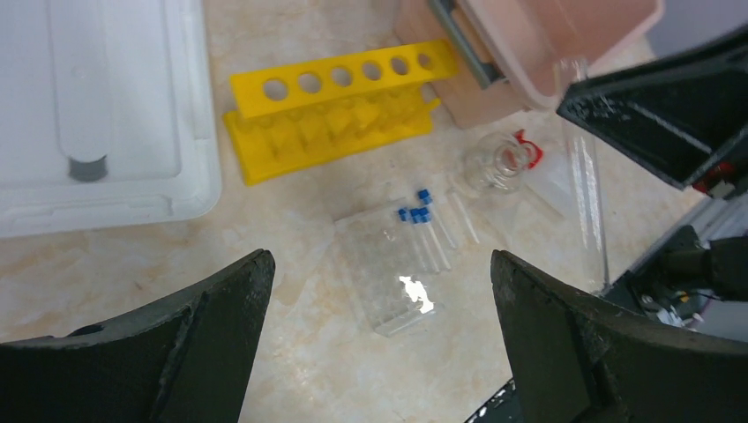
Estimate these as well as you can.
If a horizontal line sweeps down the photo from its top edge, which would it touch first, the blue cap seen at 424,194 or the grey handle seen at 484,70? the grey handle
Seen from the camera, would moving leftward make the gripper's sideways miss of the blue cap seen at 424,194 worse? yes
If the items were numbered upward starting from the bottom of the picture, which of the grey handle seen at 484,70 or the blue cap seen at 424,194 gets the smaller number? the blue cap
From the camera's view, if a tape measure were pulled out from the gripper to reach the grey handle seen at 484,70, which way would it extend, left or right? right
